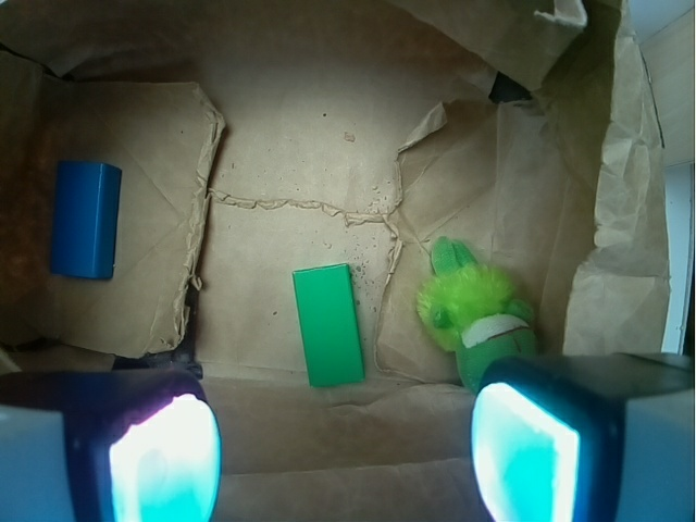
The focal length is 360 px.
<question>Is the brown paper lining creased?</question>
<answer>Yes, the brown paper is visibly creased and wrinkled.</answer>
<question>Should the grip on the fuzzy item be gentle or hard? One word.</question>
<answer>Gentle</answer>
<question>Which of the spot at <656, 333> or the spot at <520, 263> is the shorter distance from the camera?</question>
<answer>the spot at <656, 333></answer>
<question>Is the green block seen at <327, 323> nearer to the camera than the plush toy seen at <477, 321>, or the other way round?</question>
<answer>the plush toy</answer>
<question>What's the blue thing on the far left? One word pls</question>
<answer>Block</answer>
